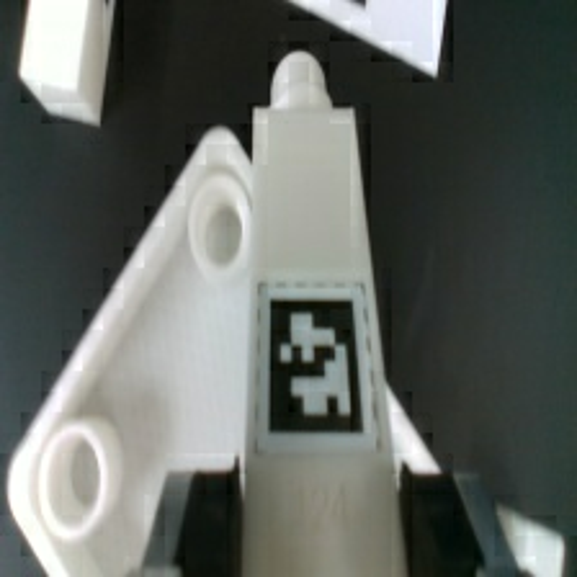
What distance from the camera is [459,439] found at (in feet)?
0.80

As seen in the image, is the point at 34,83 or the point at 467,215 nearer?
the point at 34,83

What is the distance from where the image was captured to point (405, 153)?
9.98 inches

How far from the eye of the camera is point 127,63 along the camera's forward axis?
24.7cm

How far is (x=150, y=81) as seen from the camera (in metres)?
0.25

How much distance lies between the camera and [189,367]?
233 mm

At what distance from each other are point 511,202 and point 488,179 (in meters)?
0.02

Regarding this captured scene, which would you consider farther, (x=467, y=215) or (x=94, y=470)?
(x=467, y=215)

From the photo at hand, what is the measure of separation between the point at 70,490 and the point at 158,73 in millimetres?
142

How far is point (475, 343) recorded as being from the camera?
24.8 centimetres

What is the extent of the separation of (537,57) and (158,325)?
25.6 centimetres

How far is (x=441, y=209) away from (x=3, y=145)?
0.26 m

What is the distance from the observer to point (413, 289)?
0.811 feet

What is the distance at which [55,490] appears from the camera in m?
0.21

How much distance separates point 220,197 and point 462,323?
151 mm

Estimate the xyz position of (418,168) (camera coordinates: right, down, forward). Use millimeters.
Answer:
(78, -40, 253)

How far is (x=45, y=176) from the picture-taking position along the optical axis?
23.8cm

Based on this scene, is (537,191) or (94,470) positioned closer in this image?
(94,470)

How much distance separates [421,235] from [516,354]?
0.231ft

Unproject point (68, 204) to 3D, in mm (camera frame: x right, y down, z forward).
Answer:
(-131, -26, 238)

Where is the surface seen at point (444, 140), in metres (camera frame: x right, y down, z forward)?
(0.095, -0.051, 0.256)
